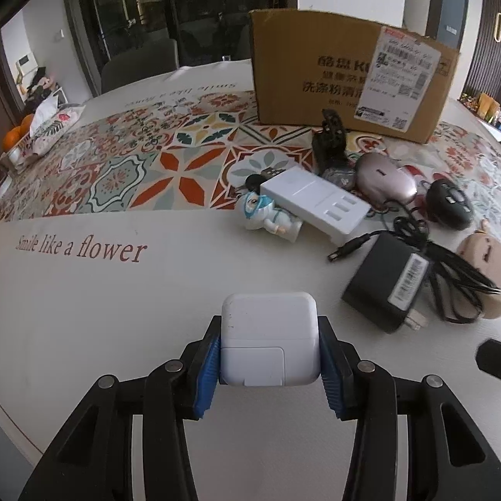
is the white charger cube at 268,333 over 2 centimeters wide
yes
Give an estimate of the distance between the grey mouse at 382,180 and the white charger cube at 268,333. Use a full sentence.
Measured point to point, the grey mouse at 382,180 and the white charger cube at 268,333 are 15.4 centimeters apart.
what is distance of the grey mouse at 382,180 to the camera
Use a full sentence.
In camera coordinates, the grey mouse at 382,180 has a depth of 17.1 centimeters.
